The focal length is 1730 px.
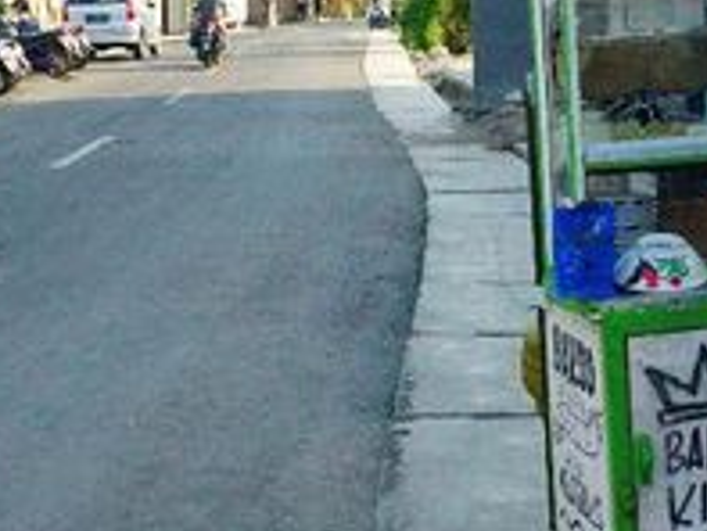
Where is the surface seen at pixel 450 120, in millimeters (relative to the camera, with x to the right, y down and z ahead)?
(1135, -1707, 20275)

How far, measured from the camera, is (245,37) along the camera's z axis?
54652mm

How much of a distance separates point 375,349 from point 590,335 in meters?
4.42

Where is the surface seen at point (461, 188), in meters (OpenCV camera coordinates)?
(0.85, -0.61, 13.64)

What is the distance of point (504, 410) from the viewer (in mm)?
6707

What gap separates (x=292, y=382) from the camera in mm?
7271

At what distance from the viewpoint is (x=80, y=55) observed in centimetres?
3367

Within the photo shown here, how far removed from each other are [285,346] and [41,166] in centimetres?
813

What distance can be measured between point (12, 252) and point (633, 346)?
7.67m

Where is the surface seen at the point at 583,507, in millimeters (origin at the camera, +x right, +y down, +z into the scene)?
(488, 515, 3690)

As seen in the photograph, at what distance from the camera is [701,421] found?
352 centimetres

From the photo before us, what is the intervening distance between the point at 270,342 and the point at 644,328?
4682 millimetres

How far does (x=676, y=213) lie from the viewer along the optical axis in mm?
4465

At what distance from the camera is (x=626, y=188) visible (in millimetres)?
4779

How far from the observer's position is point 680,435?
3.50 metres

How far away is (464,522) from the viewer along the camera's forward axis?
5380 millimetres
